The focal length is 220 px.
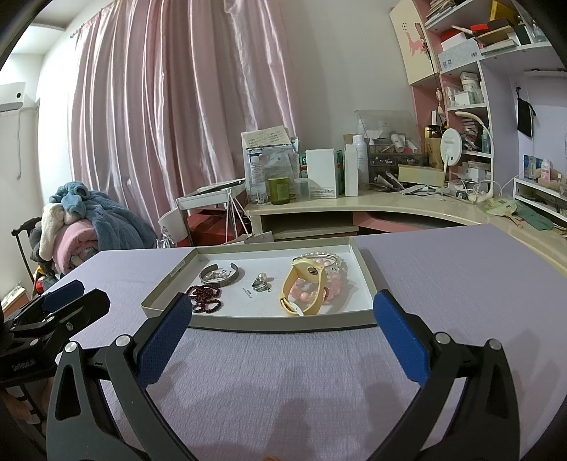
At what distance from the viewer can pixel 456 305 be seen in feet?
0.642

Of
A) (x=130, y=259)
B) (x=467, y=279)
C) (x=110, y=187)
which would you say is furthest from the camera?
(x=110, y=187)

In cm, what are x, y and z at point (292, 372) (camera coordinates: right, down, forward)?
(0.9, 13.0, 17.0)

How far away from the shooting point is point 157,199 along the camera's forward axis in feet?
3.545

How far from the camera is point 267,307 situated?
264 mm

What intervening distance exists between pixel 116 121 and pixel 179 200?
930 millimetres

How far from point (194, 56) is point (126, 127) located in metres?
0.574

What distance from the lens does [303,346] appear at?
0.653 ft

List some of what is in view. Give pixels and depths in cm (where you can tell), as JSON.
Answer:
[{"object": "shallow grey cardboard tray", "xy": [284, 325], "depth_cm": 21.2}, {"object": "pearl bracelet", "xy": [319, 254]}, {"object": "silver cuff bangle", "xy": [222, 276]}, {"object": "yellow watch-like band", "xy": [306, 287]}, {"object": "lilac table", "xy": [461, 270], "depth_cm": 25.6}, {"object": "cluttered beige desk", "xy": [390, 206], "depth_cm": 65.6}]

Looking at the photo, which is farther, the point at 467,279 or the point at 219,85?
the point at 219,85

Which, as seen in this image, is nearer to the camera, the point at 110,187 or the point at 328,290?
the point at 328,290

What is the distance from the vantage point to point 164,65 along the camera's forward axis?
797 mm

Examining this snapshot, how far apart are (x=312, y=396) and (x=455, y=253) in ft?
1.117

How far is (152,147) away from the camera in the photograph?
3.247ft

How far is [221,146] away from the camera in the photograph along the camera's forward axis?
1.001 metres

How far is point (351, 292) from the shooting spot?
26.8 cm

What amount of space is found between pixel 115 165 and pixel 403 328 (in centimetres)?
154.9

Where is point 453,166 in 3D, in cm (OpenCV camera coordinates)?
(75.7, -28.5, 72.1)
